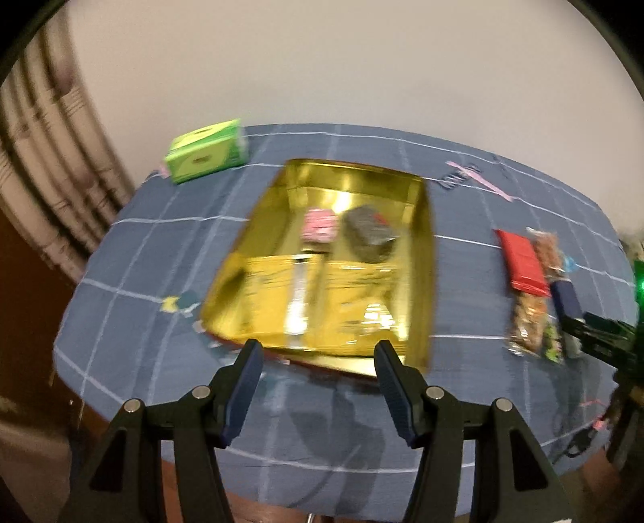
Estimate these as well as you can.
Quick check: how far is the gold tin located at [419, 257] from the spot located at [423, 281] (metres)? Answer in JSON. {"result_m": 0.04}
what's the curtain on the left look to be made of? It looks like fabric, hanging in folds.
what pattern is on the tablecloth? white lines in a grid on blue-grey
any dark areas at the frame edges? Yes, the top corners are black, like the edge of a wide-angle lens view.
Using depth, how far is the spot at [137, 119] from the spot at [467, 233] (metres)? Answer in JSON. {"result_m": 0.82}
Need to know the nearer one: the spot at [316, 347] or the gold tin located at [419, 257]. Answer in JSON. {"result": "spot at [316, 347]"}
